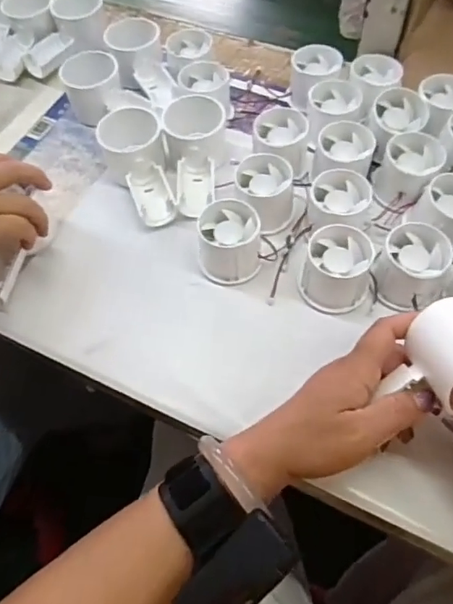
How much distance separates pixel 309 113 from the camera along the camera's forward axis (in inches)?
19.17

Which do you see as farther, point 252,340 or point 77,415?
point 77,415

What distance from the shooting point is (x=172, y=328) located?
0.429m

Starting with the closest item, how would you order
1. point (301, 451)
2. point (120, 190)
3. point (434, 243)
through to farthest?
point (301, 451) → point (434, 243) → point (120, 190)

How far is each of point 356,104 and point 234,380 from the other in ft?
0.955

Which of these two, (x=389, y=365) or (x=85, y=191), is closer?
(x=389, y=365)

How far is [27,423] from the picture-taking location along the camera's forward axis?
2.414 ft

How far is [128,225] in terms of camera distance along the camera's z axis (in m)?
0.476

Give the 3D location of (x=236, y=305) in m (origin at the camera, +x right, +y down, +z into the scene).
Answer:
(0.008, 0.002, 0.435)

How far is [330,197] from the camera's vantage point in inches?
17.09

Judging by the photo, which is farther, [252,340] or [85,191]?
[85,191]

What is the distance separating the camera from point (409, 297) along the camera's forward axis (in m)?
0.408

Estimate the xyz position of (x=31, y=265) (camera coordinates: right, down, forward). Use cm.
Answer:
(-17.3, -3.3, 45.8)

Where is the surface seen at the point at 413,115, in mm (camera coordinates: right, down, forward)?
(178, -178, 472)

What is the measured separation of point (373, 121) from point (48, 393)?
1.887ft

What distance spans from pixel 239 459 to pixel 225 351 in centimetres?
10.6

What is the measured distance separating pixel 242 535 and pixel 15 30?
0.587 meters

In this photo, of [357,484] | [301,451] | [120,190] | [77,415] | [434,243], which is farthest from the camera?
[77,415]

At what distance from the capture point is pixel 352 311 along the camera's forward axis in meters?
0.415

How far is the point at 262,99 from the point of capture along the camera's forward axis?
55.4 cm

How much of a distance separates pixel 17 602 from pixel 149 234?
0.941ft

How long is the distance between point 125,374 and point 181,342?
0.051 meters

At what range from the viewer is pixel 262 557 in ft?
0.959
